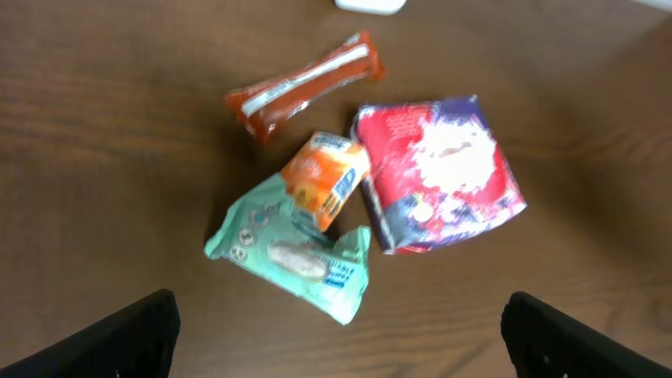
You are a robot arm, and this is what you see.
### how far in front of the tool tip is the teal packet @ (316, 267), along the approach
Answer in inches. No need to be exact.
4 inches ahead.

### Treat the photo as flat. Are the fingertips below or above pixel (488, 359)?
In the photo, the fingertips are above pixel (488, 359).

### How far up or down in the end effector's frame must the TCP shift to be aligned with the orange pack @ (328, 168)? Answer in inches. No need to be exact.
It's 1 inch down in the gripper's frame.

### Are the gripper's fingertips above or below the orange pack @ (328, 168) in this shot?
The gripper's fingertips appear below the orange pack @ (328, 168) in the shot.

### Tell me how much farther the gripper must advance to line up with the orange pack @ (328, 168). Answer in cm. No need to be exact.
It's 17 centimetres.

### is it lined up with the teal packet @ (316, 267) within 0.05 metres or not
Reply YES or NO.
NO

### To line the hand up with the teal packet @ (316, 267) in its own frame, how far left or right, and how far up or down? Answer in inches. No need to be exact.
You'd move 1 inch left and 3 inches down.

